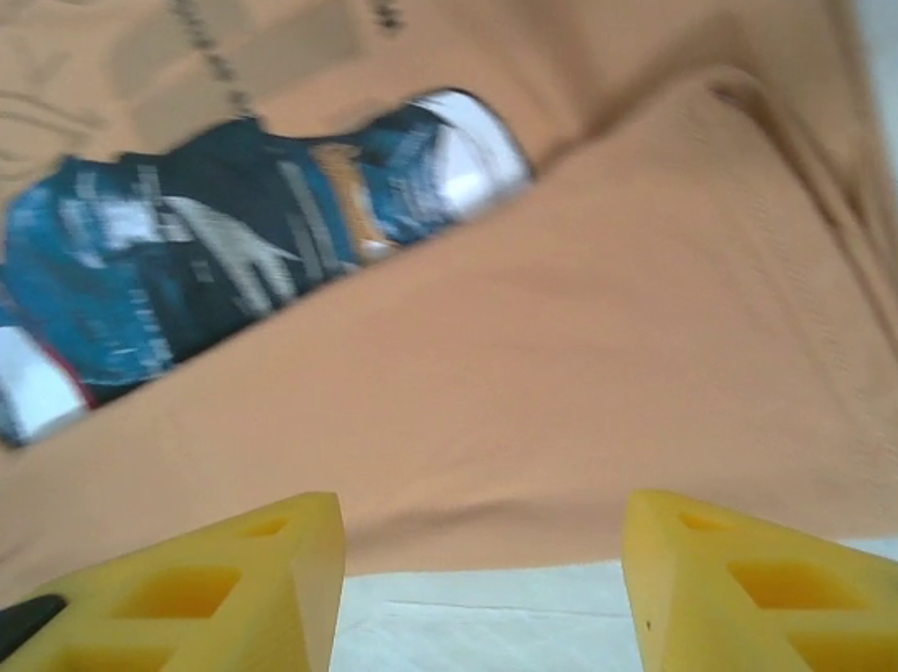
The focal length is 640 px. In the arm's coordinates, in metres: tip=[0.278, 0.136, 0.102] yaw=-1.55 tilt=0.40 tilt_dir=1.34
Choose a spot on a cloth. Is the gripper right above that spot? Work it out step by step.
Cloth: at (691, 316)
Spot straight below the gripper: (609, 296)
Offset right in the picture: about 0.022 m
Offset up in the picture: about -0.003 m
Picture right, in the arm's axes = (cos(yaw), sin(yaw)) = (cos(-1.55), sin(-1.55)) = (0.021, -1.000)
Picture up, in the arm's axes = (-sin(yaw), cos(yaw)) = (1.000, 0.021)
Move = offset right * picture right + offset up * picture up = 0.022 * (0.021, -1.000) + (-0.003) * (1.000, 0.021) = (-0.003, -0.022) m
Goal = tip + move = (0.278, 0.136) + (-0.003, -0.022) = (0.275, 0.114) m
Length of the move = sqrt((-0.003)^2 + (-0.022)^2) = 0.022 m
Lined up (within 0.02 m)? 0.022 >= 0.02, so no
